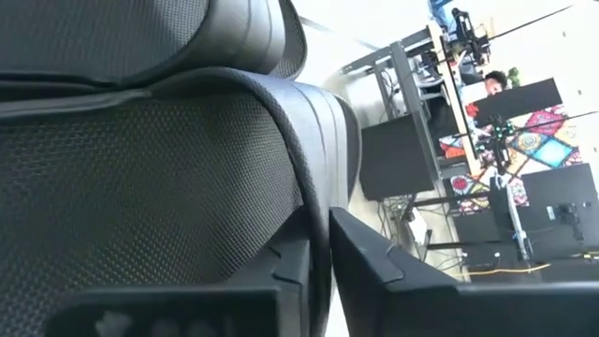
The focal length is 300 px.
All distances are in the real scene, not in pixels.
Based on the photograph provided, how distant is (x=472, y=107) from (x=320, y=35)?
4.967 feet

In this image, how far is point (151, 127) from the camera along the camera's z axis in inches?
5.20

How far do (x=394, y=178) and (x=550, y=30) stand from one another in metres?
2.579

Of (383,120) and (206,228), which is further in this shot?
(383,120)

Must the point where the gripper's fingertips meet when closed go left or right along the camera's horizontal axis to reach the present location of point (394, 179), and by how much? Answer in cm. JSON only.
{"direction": "right", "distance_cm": 75.6}

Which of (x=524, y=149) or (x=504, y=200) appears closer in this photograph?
(x=504, y=200)

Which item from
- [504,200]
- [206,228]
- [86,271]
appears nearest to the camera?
[86,271]

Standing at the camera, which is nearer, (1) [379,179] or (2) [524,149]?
(1) [379,179]

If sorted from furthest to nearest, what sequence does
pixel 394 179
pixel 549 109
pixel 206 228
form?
1. pixel 549 109
2. pixel 394 179
3. pixel 206 228

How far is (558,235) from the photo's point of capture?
2501mm

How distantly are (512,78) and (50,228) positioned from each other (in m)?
4.287

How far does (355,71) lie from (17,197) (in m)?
3.088

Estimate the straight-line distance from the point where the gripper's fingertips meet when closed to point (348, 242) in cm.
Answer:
2.9

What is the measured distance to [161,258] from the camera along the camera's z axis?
13.1 cm

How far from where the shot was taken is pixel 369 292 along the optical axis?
67 mm

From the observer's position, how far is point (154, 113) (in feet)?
0.438

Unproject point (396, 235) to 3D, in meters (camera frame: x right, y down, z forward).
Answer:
(0.896, 0.619, 2.776)

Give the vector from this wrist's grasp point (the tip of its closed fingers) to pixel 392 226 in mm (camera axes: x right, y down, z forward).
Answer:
(848, 514, 2658)

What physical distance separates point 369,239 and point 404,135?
2.402 m

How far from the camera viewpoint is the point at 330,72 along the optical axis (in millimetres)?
2594

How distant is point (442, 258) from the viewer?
3.086 meters

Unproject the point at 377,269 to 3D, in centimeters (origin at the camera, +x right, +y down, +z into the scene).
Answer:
(1.7, 2.2, 6.5)

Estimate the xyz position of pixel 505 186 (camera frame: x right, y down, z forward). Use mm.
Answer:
(1889, 177, 2749)

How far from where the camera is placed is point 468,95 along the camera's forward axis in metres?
2.722

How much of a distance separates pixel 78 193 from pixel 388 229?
2778 mm

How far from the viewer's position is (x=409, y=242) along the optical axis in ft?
9.612

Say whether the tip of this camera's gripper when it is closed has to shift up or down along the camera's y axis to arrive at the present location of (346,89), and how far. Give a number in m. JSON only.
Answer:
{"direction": "up", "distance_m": 0.716}
